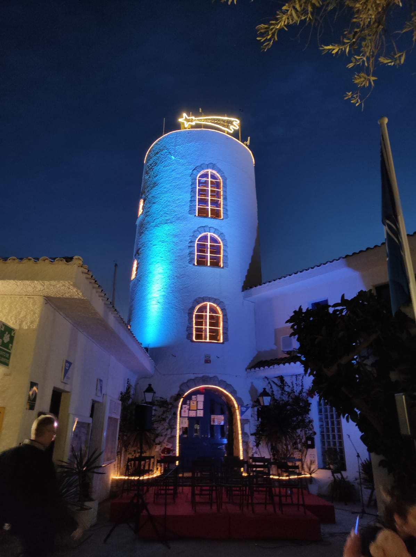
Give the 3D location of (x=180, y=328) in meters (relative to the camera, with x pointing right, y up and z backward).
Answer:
(-0.95, -1.70, -13.48)

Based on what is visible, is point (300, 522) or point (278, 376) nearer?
point (300, 522)

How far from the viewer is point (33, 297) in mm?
6395

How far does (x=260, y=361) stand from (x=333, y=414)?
3.05m

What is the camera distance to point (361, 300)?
4094mm

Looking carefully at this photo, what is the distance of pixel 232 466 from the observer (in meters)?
8.71

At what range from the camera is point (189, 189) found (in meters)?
15.2

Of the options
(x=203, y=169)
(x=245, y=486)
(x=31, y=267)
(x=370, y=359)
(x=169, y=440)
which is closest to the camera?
(x=370, y=359)

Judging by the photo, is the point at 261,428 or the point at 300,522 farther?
the point at 261,428

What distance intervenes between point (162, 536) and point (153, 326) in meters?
7.76

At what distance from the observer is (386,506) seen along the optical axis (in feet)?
7.03

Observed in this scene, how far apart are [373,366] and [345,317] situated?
2.02 feet

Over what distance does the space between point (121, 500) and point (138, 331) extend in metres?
6.78

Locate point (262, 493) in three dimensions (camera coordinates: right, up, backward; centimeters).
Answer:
(129, -507, -932)

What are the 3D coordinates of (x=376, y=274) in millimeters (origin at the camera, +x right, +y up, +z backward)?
(4774, 113, -11203)

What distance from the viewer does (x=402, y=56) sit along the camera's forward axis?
12.8ft

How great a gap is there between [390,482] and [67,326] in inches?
230

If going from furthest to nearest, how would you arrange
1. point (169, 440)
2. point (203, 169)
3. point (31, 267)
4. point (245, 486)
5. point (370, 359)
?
point (203, 169) > point (169, 440) > point (245, 486) > point (31, 267) > point (370, 359)

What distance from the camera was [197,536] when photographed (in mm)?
6680

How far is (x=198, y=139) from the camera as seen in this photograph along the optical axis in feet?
52.9

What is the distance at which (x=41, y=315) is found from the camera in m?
6.34

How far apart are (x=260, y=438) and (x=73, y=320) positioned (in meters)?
7.61
